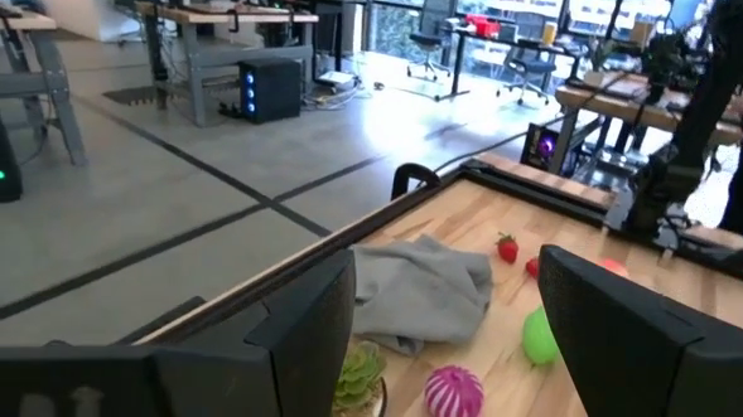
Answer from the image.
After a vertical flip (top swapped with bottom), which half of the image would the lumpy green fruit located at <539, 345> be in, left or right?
right
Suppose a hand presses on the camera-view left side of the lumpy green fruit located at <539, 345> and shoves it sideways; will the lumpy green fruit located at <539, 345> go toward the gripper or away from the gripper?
away from the gripper
